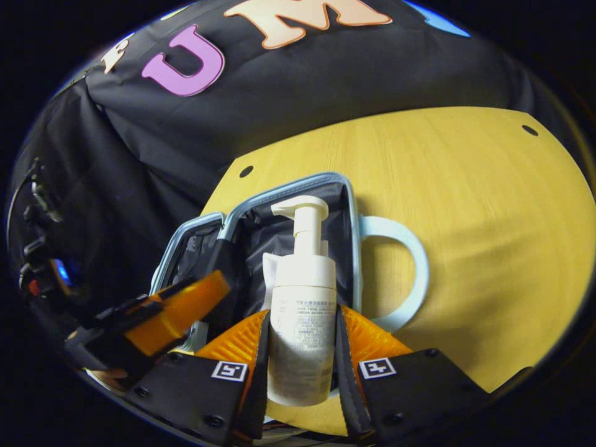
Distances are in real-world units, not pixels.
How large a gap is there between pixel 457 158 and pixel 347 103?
0.348m

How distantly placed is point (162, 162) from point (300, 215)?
897mm

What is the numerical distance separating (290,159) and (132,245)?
768mm

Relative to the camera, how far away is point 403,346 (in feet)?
0.250

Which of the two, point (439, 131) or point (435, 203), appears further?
point (439, 131)

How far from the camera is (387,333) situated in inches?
3.65

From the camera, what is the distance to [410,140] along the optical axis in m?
0.355

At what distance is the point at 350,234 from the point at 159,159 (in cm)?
91.8

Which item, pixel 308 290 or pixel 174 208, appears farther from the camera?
pixel 174 208

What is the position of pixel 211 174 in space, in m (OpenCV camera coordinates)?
(-0.388, -0.250, 0.812)

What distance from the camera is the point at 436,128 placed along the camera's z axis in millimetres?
335

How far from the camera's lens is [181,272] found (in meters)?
0.399

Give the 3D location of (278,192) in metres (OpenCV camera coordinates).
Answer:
(-0.033, -0.058, 0.330)

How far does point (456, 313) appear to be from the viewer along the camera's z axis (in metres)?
0.153

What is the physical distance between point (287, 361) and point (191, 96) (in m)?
0.780

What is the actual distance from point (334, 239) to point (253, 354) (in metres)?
0.220

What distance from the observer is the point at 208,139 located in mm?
640

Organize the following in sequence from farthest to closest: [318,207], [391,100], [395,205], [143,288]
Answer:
[143,288], [391,100], [395,205], [318,207]

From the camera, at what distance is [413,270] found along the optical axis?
0.711 feet

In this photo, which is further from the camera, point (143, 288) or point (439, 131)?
point (143, 288)

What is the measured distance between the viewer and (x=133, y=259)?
65.9 cm

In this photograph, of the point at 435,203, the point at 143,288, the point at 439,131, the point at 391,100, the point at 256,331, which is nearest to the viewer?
the point at 256,331

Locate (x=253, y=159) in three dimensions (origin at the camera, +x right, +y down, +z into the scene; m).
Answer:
(-0.161, -0.264, 0.676)
